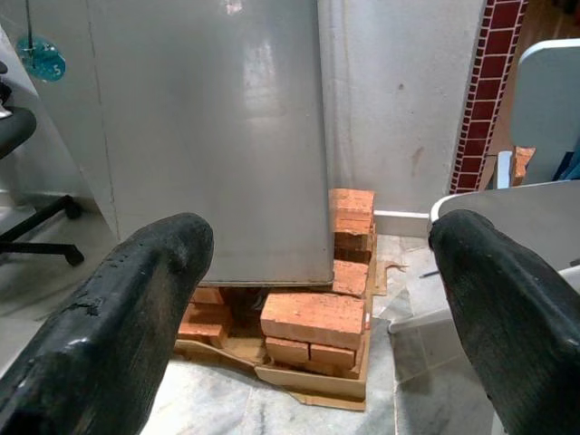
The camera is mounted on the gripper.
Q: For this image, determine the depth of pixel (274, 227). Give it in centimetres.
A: About 69.6 centimetres
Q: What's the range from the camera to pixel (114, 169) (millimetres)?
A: About 654 millimetres
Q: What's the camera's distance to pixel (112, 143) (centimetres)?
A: About 62.1 centimetres
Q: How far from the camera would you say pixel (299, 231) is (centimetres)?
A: About 69.7 centimetres
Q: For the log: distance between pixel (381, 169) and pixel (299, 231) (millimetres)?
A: About 441 millimetres
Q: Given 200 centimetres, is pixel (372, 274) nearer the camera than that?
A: Yes
